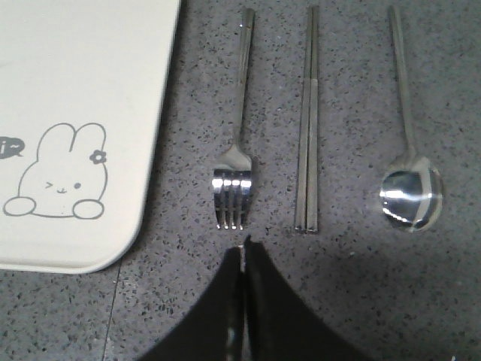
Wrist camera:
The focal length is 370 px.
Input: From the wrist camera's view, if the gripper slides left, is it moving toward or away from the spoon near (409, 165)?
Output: Away from
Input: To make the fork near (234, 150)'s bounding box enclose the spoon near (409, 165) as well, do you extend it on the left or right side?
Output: Right
